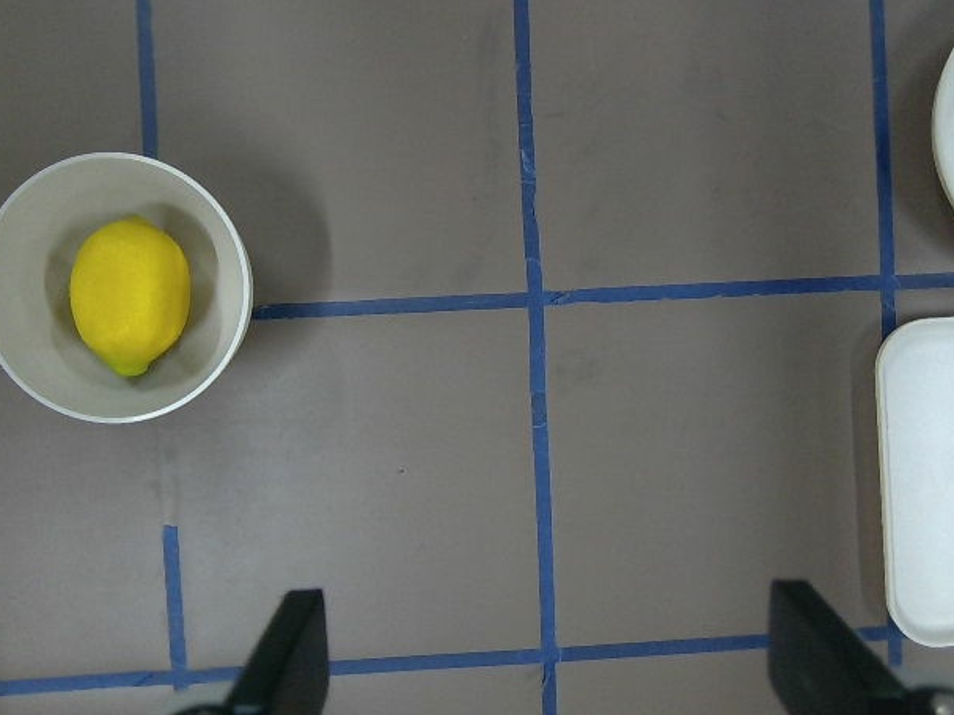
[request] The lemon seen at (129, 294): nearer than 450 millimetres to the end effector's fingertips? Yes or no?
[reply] Yes
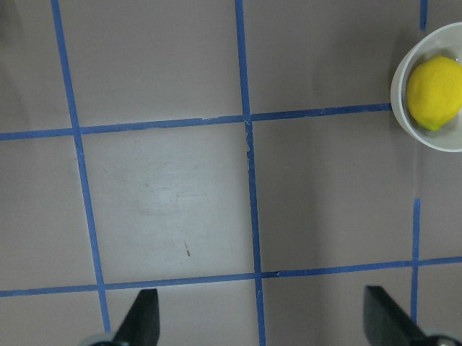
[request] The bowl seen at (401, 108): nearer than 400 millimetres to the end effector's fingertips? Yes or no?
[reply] Yes
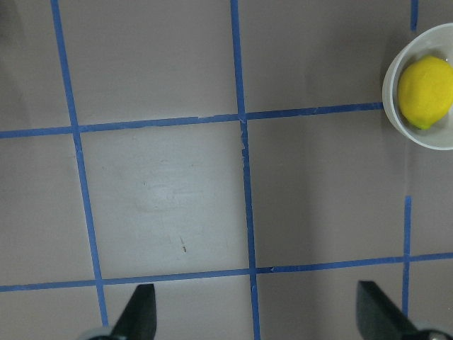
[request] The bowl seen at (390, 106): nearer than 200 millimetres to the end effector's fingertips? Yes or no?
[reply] No
